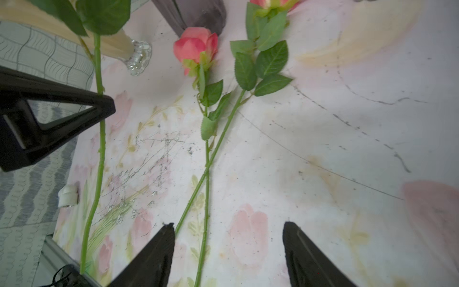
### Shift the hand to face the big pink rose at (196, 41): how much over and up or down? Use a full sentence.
The sideways and vertical offset from the gripper's axis to the big pink rose at (196, 41) is 0.05 metres to the left and 0.11 metres up.

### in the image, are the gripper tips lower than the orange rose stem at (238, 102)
Yes.

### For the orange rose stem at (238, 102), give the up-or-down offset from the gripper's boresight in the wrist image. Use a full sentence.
To line the gripper up with the orange rose stem at (238, 102) in its own frame, it must move 0.03 metres up.

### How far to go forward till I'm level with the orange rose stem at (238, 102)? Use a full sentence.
Depth-wise, along the approach, the orange rose stem at (238, 102) lies in front of the fingers by 0.18 metres.

